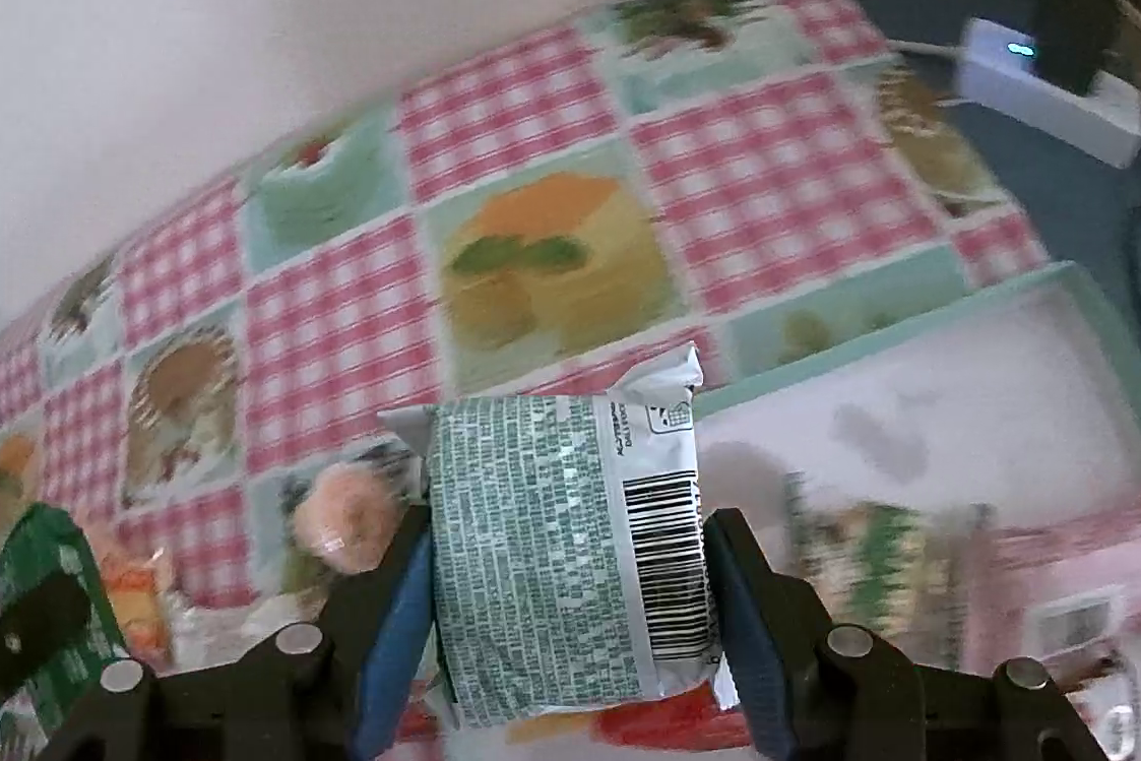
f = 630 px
Width of the barcode at pixel (x=666, y=526) please. [mm]
11 mm
What's the z-distance of the barcode at pixel (x=666, y=526) from the camera?
A: 100 mm
B: 60 mm
C: 166 mm
A
Give me the depth of the pink packet.
A: 145 mm
B: 686 mm
C: 315 mm
D: 66 mm
A
Quick check: how far is the barcode at pixel (x=666, y=526) from the pink packet at pixel (x=1055, y=590)?
A: 77 mm
B: 110 mm
C: 155 mm
D: 220 mm
C
